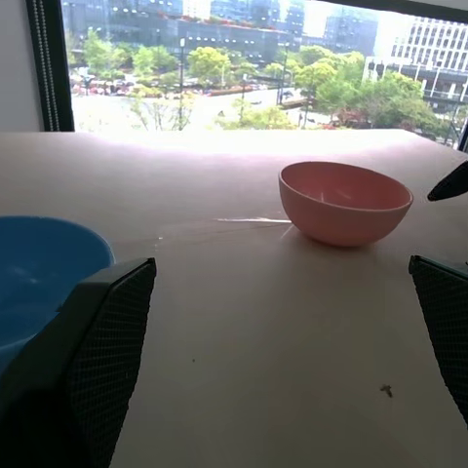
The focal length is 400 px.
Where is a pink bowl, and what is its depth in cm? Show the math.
Location: (351, 214)
Endpoints: (280, 193), (403, 217)
Span in pixels = √((403 − 280)² + (217 − 193)²) = 125 px
True span ≈ 11.0 cm
Depth = focal length × true span / span in pixels = 400 × 11.0 / 125 = 35.2 cm
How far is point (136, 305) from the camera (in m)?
0.089
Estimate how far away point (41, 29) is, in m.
0.765
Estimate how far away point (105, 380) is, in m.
0.072
